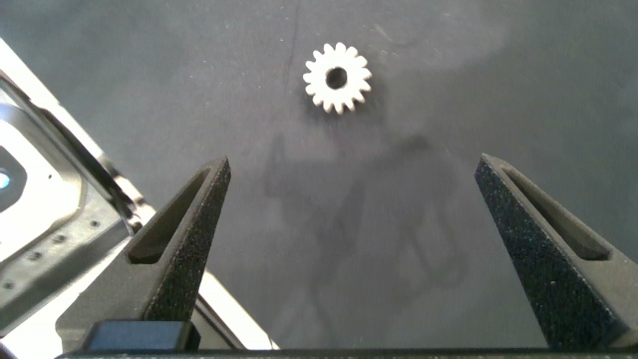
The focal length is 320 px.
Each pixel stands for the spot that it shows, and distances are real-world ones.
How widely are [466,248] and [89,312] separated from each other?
24.9cm

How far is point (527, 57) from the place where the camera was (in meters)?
0.21

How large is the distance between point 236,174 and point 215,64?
8.4cm

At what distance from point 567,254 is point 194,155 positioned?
0.25 meters

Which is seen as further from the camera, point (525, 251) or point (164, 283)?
point (525, 251)

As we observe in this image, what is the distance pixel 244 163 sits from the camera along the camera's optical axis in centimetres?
25.6

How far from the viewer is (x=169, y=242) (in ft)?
0.27

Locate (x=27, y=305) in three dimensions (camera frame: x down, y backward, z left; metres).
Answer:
(0.129, -0.332, 0.305)

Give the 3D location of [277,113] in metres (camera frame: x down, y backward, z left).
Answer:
(-0.050, -0.242, 0.034)

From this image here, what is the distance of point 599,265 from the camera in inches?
2.95

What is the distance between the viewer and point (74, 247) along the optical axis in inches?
13.32

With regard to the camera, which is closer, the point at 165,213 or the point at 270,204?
the point at 165,213

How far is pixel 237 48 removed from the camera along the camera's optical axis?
23.3cm

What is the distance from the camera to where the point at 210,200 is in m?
0.10

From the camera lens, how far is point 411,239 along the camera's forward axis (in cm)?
25.7

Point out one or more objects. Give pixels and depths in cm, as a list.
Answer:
- smaller gear (337, 77): 21.3 cm

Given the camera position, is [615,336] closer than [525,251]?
Yes

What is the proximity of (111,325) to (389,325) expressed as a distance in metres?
0.26
